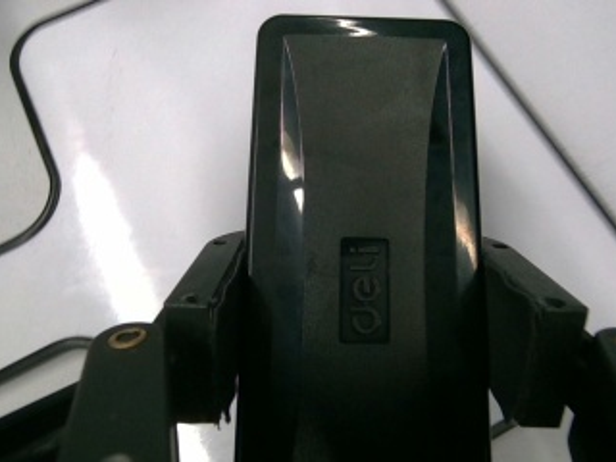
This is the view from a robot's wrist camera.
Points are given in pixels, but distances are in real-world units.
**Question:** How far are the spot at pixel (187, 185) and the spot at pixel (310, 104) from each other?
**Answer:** 7.7 cm.

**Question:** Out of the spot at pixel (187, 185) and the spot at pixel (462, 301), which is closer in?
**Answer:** The spot at pixel (462, 301).

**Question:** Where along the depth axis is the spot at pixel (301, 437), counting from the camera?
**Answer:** 7.1 cm.

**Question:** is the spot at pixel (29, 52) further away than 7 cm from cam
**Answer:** Yes.

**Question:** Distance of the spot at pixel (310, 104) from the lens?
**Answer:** 8.2 cm.

